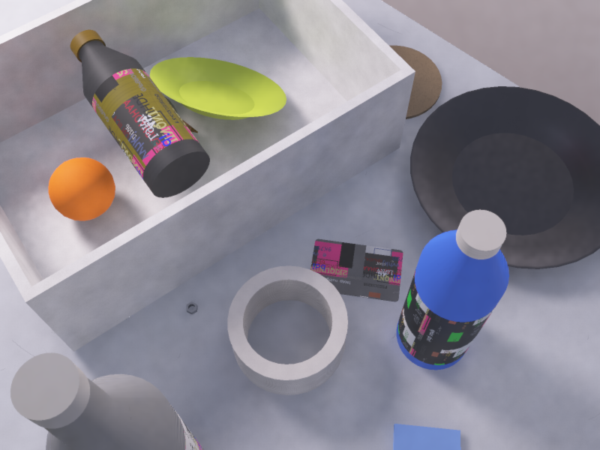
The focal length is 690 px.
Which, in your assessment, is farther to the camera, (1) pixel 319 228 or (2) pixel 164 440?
(1) pixel 319 228

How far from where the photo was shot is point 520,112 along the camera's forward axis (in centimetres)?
72.5

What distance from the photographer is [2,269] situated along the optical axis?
66.0cm

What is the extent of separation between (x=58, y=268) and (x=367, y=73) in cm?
35.4

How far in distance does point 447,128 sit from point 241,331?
310 millimetres

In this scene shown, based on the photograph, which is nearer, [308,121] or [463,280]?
[463,280]

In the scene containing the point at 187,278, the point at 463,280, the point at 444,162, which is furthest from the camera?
the point at 444,162

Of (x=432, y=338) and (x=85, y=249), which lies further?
(x=85, y=249)

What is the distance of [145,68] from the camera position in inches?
30.40

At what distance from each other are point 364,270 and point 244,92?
0.24 metres

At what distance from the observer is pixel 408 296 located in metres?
0.55

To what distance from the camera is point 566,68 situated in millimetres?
981

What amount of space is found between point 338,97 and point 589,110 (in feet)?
1.51

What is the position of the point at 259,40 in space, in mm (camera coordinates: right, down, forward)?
(-46, -212, 790)

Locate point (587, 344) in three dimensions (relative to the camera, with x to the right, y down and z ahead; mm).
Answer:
(259, 108, 619)

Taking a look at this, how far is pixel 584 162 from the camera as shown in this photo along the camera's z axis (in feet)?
2.29

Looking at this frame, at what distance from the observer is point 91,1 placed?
662 mm

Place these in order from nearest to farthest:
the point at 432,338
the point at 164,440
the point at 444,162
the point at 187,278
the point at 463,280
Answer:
1. the point at 164,440
2. the point at 463,280
3. the point at 432,338
4. the point at 187,278
5. the point at 444,162

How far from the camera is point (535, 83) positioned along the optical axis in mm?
1044

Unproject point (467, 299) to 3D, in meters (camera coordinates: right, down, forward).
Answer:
(0.116, 0.052, 0.476)

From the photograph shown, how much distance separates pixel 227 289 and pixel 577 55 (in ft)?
2.04

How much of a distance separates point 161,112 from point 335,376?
0.909 feet

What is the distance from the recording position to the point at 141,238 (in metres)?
0.55
